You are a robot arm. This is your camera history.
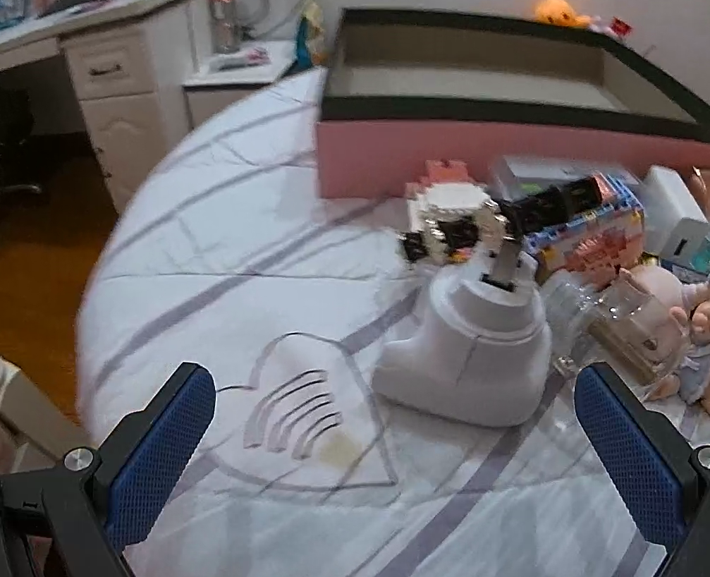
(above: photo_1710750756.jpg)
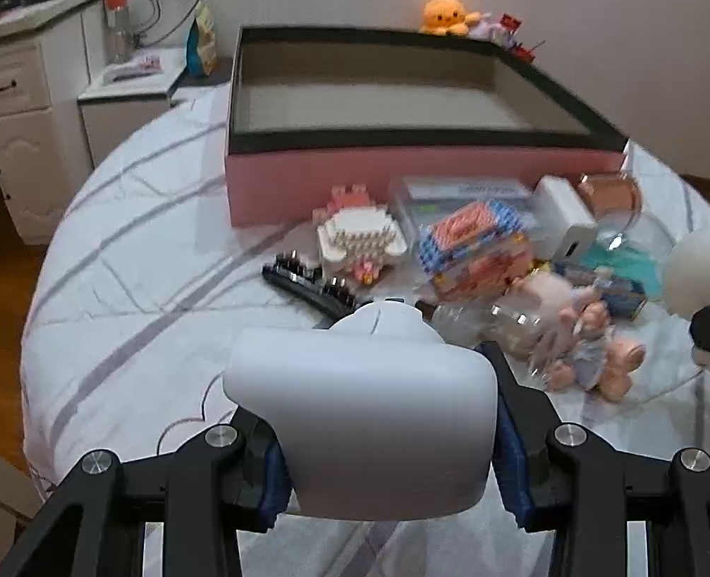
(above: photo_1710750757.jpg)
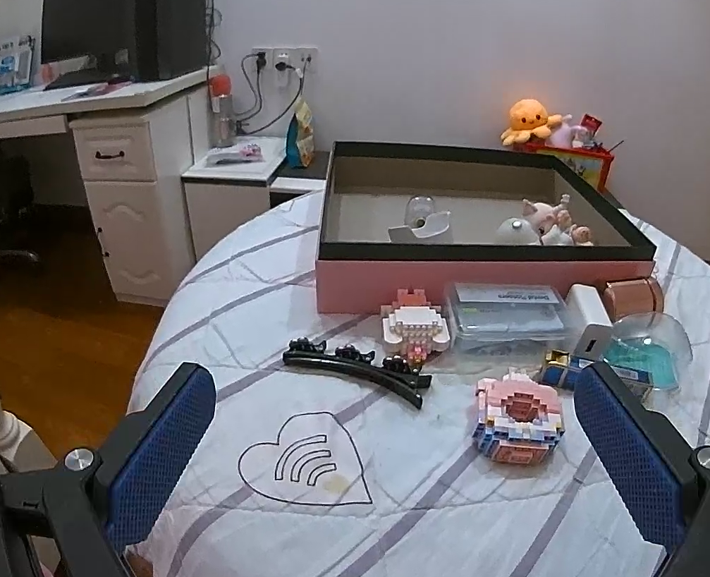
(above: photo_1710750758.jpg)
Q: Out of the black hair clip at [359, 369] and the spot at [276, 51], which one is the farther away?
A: the spot at [276, 51]
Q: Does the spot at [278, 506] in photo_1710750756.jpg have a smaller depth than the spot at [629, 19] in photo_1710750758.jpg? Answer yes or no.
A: yes
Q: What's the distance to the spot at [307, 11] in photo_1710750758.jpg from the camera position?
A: around 127.1cm
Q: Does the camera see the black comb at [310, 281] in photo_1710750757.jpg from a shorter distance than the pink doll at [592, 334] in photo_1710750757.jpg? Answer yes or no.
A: no
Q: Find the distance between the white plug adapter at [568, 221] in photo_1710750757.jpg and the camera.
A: around 22.2cm
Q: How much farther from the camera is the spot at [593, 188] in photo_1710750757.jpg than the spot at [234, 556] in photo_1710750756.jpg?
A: 13.2cm
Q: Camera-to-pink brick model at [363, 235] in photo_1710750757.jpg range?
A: around 21.3cm
